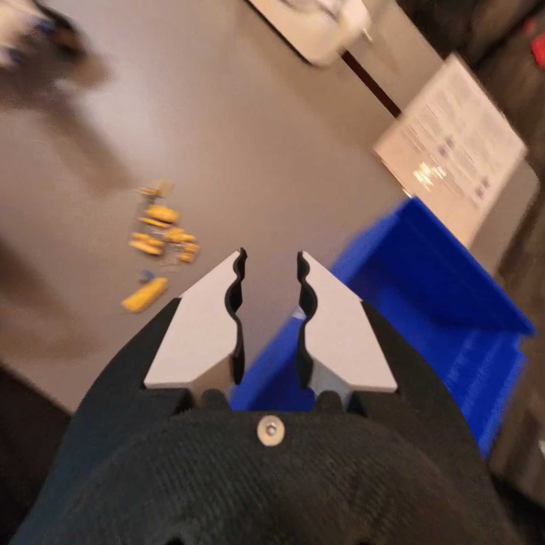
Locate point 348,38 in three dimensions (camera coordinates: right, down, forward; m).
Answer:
(0.118, -0.367, 0.358)

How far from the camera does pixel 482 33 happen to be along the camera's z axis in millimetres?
1505

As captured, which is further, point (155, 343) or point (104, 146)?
point (104, 146)

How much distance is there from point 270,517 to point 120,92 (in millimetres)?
386

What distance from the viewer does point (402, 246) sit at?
287 millimetres

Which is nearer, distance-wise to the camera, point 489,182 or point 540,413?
point 489,182

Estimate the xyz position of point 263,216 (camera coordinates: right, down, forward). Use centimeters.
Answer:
(-1.1, -7.3, 29.9)

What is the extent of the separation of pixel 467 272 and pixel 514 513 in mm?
1602

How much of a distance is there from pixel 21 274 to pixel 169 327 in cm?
26.1

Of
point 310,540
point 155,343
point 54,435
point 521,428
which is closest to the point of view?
point 310,540

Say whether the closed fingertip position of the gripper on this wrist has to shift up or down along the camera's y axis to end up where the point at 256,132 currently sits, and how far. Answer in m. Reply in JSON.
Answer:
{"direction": "up", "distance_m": 0.174}

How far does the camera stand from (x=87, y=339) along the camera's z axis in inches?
9.28

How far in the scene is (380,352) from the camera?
0.236ft

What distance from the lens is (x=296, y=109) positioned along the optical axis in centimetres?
32.7

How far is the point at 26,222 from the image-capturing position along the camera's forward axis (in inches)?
9.19

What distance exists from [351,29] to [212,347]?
0.520 meters

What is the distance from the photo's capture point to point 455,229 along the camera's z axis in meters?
0.379

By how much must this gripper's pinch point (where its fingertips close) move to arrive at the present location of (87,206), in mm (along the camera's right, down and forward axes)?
(-201, -57, 96)

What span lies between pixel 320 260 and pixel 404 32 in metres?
0.439

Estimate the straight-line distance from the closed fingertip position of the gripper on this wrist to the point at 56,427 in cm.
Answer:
36.4

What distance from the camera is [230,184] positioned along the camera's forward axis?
292mm

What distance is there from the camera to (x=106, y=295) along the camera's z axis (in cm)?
24.4

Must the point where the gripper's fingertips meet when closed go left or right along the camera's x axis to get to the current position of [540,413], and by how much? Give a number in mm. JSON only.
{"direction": "right", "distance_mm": 1531}

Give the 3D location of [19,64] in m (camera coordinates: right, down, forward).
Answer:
(-0.272, -0.223, 0.245)

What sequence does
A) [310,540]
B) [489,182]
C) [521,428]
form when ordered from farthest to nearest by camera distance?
[521,428]
[489,182]
[310,540]

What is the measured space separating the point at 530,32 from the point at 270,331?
2.968 m

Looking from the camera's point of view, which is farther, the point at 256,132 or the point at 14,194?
the point at 256,132
